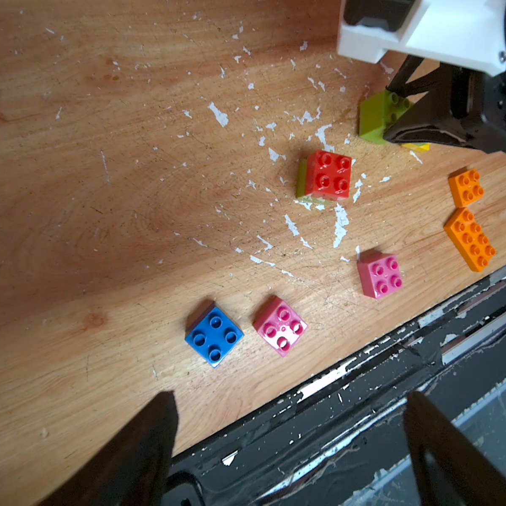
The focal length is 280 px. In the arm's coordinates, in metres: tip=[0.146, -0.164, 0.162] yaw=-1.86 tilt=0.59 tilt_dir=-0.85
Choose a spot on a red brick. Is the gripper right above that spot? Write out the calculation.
Red brick: at (331, 175)
Going straight down, the gripper lands at: (231, 319)
Offset right in the picture ≈ 0.075 m
Offset up in the picture ≈ 0.105 m
Picture right, in the arm's axes = (cos(yaw), sin(yaw)) = (cos(-1.86), sin(-1.86)) = (-0.285, -0.958)
Picture up, in the arm's axes = (-sin(yaw), cos(yaw)) = (0.958, -0.285)
Move = offset right × picture right + offset up × picture up = 0.075 × (-0.285, -0.958) + 0.105 × (0.958, -0.285) = (0.079, -0.102) m
Goal = tip + move = (0.146, -0.164) + (0.079, -0.102) = (0.225, -0.266) m
Length of the move = √(0.079² + (-0.102)²) = 0.129 m
Lined up (within 0.02 m)? 0.129 ≥ 0.02, so no
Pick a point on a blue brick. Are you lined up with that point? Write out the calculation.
Blue brick: at (213, 334)
Going straight down, the gripper lands at: (231, 319)
Offset right in the picture ≈ -0.013 m
Offset up in the picture ≈ -0.010 m
Picture right, in the arm's axes = (cos(yaw), sin(yaw)) = (cos(-1.86), sin(-1.86)) = (-0.285, -0.958)
Picture up, in the arm's axes = (-sin(yaw), cos(yaw)) = (0.958, -0.285)
Move = offset right × picture right + offset up × picture up = -0.013 × (-0.285, -0.958) + (-0.010) × (0.958, -0.285) = (-0.006, 0.015) m
Goal = tip + move = (0.146, -0.164) + (-0.006, 0.015) = (0.140, -0.149) m
Length of the move = √((-0.006)² + 0.015²) = 0.016 m
Lined up (within 0.02 m)? 0.016 < 0.02, so yes
